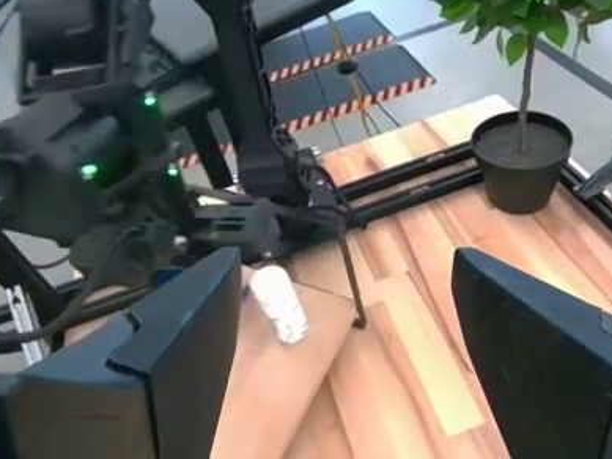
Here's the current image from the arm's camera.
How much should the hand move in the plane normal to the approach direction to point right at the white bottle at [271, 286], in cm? 5 cm to the left; 23 cm down
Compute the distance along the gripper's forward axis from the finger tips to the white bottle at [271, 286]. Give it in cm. 35 cm
